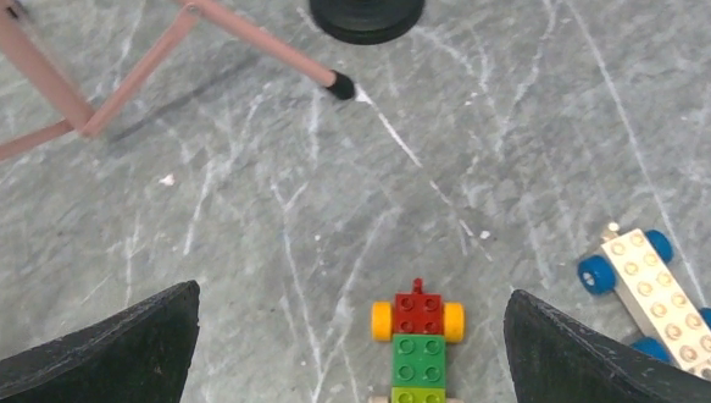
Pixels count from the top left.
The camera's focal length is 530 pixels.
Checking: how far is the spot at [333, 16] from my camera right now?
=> approximately 48.7 cm
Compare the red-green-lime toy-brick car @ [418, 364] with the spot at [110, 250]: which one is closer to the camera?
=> the red-green-lime toy-brick car @ [418, 364]
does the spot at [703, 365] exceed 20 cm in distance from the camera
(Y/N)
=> Y
